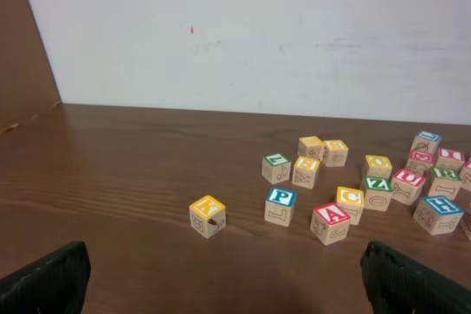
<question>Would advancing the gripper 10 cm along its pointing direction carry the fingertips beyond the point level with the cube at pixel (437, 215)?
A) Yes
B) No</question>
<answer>B) No</answer>
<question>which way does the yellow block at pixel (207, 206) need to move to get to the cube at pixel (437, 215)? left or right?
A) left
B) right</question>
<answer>B) right</answer>
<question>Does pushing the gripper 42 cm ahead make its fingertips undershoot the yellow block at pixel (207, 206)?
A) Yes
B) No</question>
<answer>B) No</answer>
